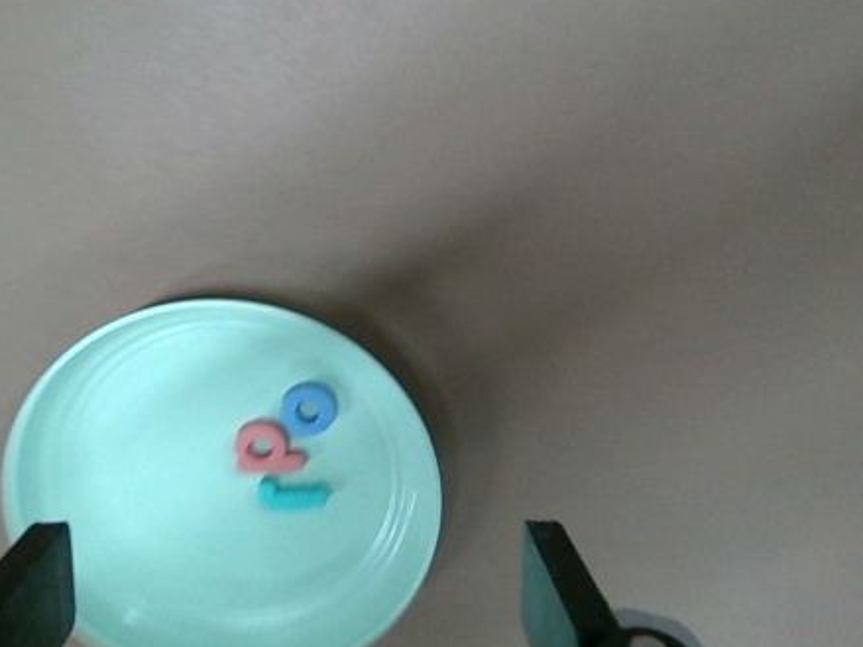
Input: How far sideways must you move the gripper to be aligned with the green plate at 227,577 (inches)? Return JSON. Positive means left.
Output: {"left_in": 2.0}
Input: How far forward, along the gripper's axis, is the green plate at 227,577 from the tips of the jaws (inches)? Return JSON.
Output: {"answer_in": 7.9}
Input: In the wrist-mounted camera's picture, how far above or below the tool's aim does the green plate at 227,577 appear (inches)? Return JSON. Count up as positive.
Output: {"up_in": -4.6}
